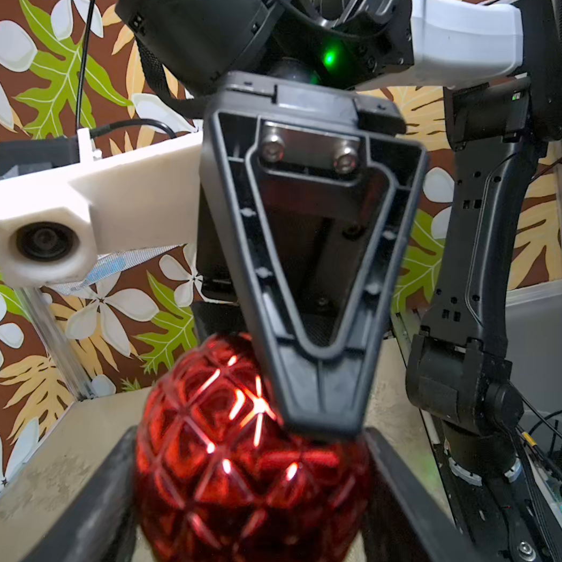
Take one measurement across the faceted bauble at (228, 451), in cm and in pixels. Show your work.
Actual size ≈ 4.9 cm
Endpoints: (136, 451), (367, 451)
Size in the image = 367 - 136 = 231 px
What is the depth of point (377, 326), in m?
0.074
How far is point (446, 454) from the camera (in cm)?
39.7
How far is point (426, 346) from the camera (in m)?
0.356
